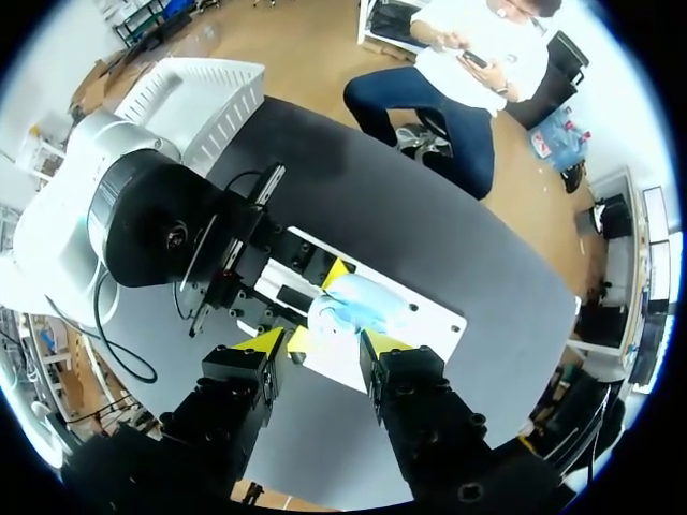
distance camera the open earbud case near (360, 309)
In cm, please.

11.7 centimetres

Which one is farther, camera-wise: the spot at pixel (333, 201) or the spot at pixel (483, 100)?

the spot at pixel (483, 100)

the spot at pixel (422, 327) vs the spot at pixel (201, 293), which is further away

the spot at pixel (422, 327)

Is the spot at pixel (238, 65) less than 60 centimetres out from the lens? (yes/no)

yes

Could you check if the spot at pixel (335, 417) is closer to the camera than 40 centimetres? (yes/no)

yes

